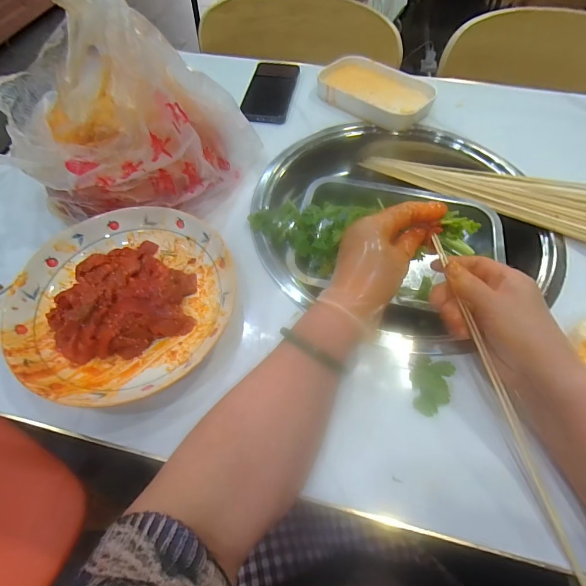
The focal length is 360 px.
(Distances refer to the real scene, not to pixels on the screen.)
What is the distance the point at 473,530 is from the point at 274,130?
55.8cm

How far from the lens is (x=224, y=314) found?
357mm

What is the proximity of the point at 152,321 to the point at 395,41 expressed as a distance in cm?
67.9

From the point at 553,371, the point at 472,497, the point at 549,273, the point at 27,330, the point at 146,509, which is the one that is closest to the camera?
the point at 146,509

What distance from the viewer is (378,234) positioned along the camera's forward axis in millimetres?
342

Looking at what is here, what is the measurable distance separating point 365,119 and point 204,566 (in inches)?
23.61

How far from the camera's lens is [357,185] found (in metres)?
0.52

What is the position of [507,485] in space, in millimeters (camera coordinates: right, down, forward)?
(181, 162, 318)

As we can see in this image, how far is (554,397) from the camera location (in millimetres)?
287

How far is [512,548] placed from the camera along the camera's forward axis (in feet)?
0.98

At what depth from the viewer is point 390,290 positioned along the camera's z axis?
0.33 metres

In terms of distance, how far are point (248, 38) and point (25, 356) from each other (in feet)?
2.33

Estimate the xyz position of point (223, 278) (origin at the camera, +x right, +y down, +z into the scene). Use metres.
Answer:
(-0.078, -0.017, 0.389)

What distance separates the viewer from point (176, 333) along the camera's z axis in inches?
14.53

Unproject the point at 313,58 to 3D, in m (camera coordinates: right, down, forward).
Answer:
(0.043, -0.495, 0.726)

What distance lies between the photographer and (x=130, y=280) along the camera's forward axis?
0.37 meters

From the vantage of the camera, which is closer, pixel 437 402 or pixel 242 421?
pixel 242 421

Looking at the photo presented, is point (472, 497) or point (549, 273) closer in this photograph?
point (472, 497)

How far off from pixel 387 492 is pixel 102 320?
30.6cm

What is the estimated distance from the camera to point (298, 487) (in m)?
0.29

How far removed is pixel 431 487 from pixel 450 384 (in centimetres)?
9.3

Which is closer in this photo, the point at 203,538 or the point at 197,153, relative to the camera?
the point at 203,538

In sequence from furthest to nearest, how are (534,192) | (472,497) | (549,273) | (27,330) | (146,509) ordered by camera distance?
(534,192) > (549,273) > (27,330) > (472,497) > (146,509)
